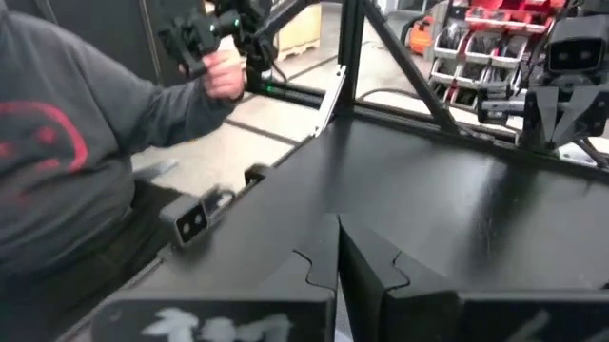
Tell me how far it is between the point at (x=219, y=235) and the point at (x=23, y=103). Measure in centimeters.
42.6 centimeters
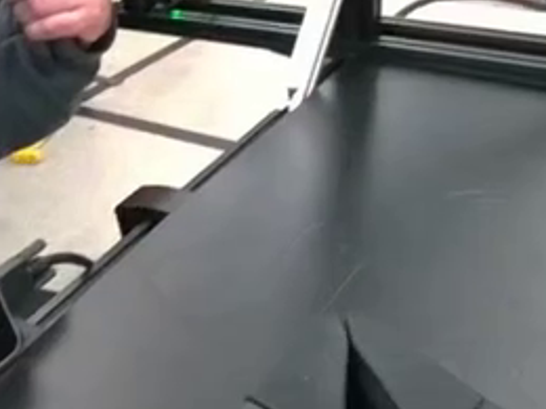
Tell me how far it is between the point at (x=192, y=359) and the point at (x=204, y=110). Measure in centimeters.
207.8 centimeters
